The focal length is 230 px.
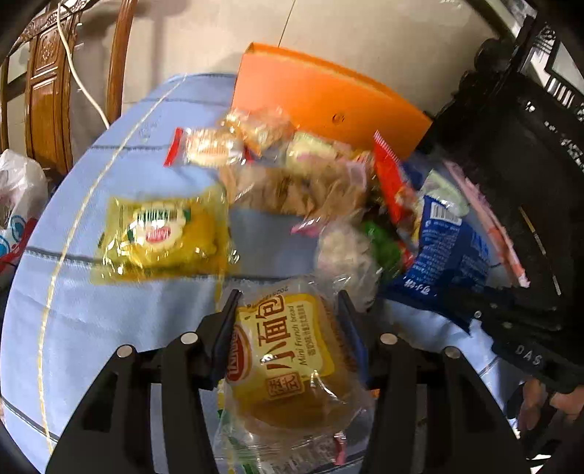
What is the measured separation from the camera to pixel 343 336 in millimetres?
92

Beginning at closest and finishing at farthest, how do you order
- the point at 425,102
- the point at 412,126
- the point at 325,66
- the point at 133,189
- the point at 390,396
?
1. the point at 390,396
2. the point at 133,189
3. the point at 412,126
4. the point at 325,66
5. the point at 425,102

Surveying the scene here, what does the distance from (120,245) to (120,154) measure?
0.158 meters

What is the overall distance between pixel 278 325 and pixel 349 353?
33mm

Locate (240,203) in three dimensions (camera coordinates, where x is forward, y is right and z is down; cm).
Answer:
(20.5, -4.8, -3.1)

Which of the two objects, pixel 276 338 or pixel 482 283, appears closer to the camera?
pixel 276 338

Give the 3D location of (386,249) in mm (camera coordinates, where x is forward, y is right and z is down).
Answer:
(188, 82, 10)

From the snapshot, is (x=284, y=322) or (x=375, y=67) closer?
(x=284, y=322)

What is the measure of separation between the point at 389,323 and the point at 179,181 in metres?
0.246

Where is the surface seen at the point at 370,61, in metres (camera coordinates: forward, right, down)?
(0.412, 0.193, -0.430)

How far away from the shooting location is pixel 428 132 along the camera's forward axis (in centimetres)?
46.9

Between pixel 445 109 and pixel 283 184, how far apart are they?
53.9 centimetres

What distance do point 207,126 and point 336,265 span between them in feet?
0.890

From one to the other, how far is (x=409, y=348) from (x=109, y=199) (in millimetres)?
257

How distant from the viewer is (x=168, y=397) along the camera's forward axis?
45mm

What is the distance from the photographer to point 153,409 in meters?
0.094

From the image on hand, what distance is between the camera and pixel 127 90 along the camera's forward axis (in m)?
0.398

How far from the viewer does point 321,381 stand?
0.242 ft

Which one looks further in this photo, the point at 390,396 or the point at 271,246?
the point at 271,246

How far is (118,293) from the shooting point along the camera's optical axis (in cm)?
12.9

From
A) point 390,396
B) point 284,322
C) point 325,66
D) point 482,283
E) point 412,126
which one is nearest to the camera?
point 390,396

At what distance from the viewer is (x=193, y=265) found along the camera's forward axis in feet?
0.512

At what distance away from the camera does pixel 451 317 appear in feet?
0.469
